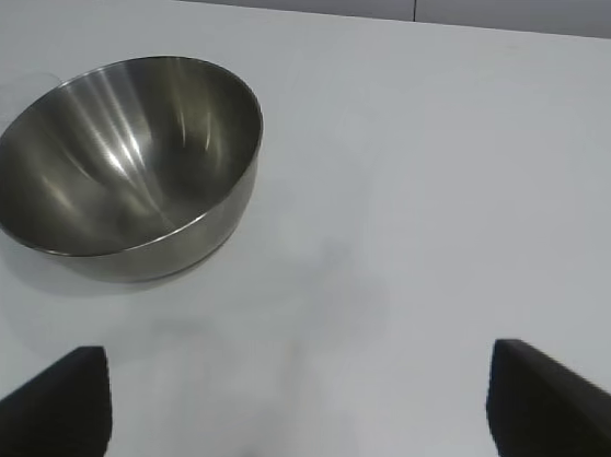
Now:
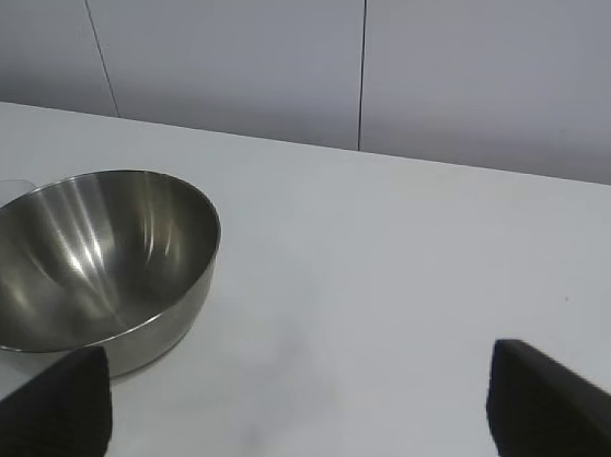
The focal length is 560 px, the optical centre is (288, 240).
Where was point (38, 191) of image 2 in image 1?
[66, 86]
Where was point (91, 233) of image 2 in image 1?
[127, 128]
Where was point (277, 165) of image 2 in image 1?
[322, 42]
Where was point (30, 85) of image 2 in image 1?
out of view
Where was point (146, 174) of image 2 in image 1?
[178, 60]
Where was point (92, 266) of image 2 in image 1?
[131, 163]
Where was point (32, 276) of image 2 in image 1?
[72, 176]
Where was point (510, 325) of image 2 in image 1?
[586, 212]
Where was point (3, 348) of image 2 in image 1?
[51, 252]
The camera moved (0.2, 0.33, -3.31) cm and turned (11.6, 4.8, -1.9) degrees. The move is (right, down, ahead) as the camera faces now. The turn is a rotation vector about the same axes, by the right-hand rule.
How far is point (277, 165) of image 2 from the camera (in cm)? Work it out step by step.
Match in image 1: (322, 42)
Lens distortion: small
With the camera's turn undone = (322, 42) rotated by (-11.6, -4.8, 1.9) degrees = (279, 163)
Parallax in x = 279 − 277 = 2 px, too small to triangulate
Estimated depth ≈ 71.9 cm
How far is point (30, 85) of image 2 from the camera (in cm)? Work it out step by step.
Match in image 1: out of view, so can't triangulate
Estimated depth ≈ 88.3 cm
